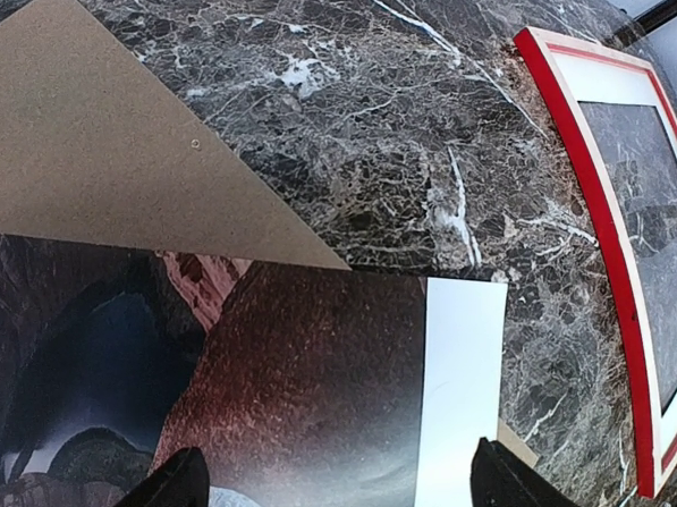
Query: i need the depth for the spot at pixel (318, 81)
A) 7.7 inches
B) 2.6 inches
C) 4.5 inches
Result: A
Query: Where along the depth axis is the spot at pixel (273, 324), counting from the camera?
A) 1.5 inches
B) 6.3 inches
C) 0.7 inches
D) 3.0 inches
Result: B
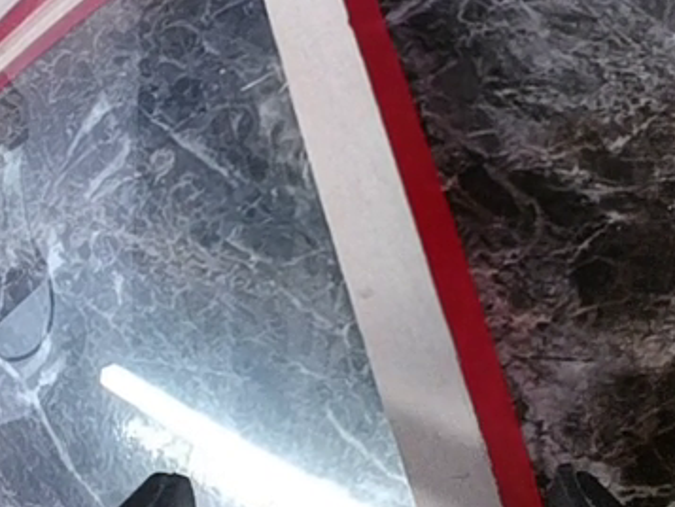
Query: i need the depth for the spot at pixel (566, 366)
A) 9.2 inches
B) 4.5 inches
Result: B
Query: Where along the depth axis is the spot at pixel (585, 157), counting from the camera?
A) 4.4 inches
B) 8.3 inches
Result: A
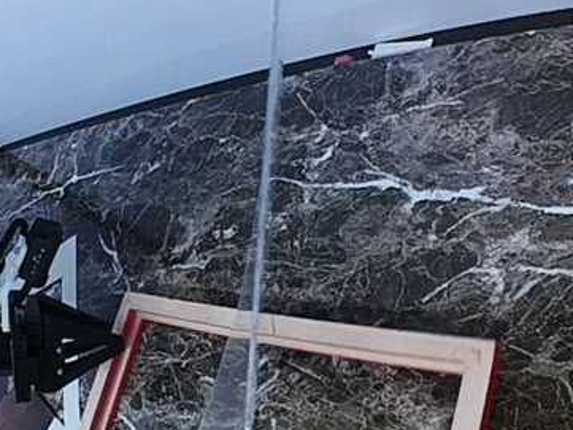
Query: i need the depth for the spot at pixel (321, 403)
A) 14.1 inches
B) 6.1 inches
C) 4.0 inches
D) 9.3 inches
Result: A
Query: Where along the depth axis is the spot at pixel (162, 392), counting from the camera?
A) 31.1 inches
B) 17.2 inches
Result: B
